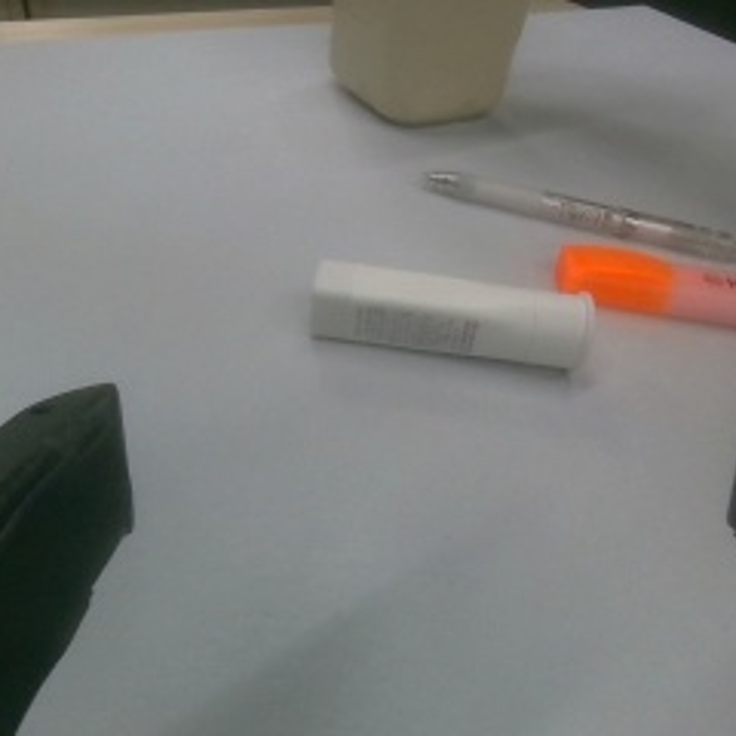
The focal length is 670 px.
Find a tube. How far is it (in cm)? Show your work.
Location: (452, 317)
Edge pixels: (310, 297), (589, 334)
Span in the image = √((589 − 310)² + (334 − 297)²) = 281 px
Actual span ≈ 8.9 cm
Distance = focal length × actual span ÷ span in the image = 670 × 8.9 ÷ 281 = 21.2 cm
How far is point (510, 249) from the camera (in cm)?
27.7
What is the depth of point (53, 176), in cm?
26.8
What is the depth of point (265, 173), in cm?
29.3
